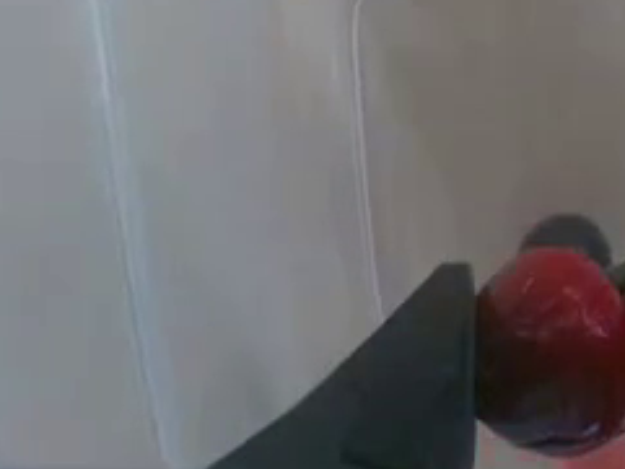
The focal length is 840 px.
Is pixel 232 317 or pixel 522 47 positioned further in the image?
pixel 232 317

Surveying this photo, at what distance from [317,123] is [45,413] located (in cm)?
7.4

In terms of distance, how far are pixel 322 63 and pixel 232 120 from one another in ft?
0.058

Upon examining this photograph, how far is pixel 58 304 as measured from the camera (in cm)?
15.5

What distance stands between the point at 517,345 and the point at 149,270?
0.259ft

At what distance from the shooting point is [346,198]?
0.140 m

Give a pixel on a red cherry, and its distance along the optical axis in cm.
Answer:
[551,351], 8.7 cm

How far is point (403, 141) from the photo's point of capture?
0.135 m

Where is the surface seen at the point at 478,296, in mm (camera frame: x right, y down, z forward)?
(19, 7, 96)

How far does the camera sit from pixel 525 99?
12.9 cm

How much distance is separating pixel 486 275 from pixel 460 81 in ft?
0.107

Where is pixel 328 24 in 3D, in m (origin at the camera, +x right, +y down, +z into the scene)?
(0.003, -0.033, 0.131)

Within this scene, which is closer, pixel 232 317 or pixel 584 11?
pixel 584 11

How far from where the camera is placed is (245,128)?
0.457 ft

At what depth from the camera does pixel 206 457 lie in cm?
16.0

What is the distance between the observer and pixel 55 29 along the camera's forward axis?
140mm

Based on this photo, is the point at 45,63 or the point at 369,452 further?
the point at 45,63

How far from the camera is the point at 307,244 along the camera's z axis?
143mm
